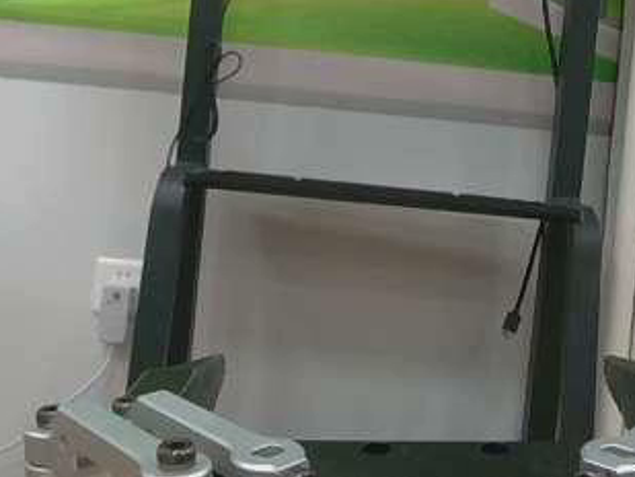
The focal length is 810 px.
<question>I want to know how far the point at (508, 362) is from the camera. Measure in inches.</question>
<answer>49 inches.</answer>
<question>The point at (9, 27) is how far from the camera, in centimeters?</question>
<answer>Around 119 centimeters.</answer>
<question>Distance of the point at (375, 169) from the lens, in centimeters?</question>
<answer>121 centimeters.</answer>
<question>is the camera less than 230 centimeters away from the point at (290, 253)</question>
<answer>Yes.</answer>
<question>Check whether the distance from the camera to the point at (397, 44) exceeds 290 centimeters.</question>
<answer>No.</answer>
